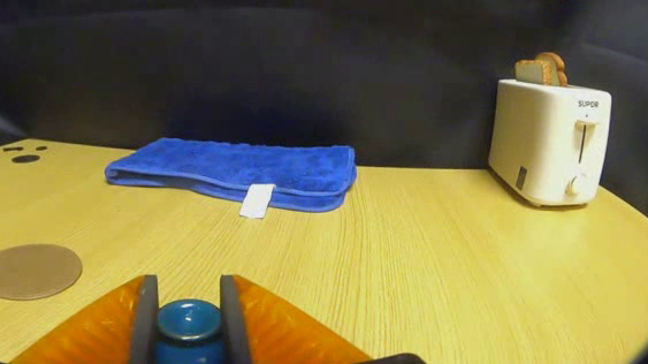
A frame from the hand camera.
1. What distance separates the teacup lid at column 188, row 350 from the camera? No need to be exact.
It's 106 mm away.
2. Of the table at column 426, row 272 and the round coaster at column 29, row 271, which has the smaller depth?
The round coaster is nearer.
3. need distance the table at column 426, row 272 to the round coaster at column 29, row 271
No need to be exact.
I get 345 mm.
